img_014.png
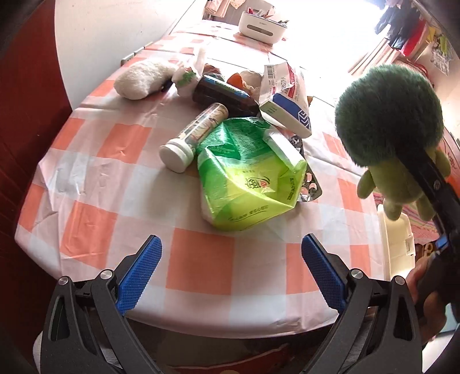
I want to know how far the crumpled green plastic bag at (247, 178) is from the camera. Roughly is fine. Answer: 157 mm
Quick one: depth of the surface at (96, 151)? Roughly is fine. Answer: 163 mm
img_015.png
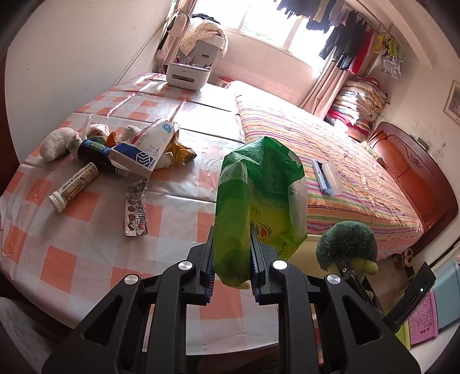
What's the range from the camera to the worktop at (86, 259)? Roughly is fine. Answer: 159 mm
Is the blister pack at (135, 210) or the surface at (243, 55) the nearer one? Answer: the blister pack at (135, 210)
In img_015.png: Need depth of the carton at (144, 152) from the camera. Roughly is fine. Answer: 246 mm
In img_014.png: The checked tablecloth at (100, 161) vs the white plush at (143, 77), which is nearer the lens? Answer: the checked tablecloth
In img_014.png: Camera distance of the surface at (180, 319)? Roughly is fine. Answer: 118 mm
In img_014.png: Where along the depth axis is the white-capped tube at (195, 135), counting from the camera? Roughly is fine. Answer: 177 mm
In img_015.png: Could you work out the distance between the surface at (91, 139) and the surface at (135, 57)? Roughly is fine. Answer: 1106 mm
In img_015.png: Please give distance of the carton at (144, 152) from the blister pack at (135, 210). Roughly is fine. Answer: 88 mm
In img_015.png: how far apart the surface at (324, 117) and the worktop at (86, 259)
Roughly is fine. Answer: 3024 mm
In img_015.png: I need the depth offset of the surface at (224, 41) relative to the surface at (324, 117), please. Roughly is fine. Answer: -819 mm
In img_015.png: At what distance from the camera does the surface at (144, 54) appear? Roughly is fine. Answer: 964 mm
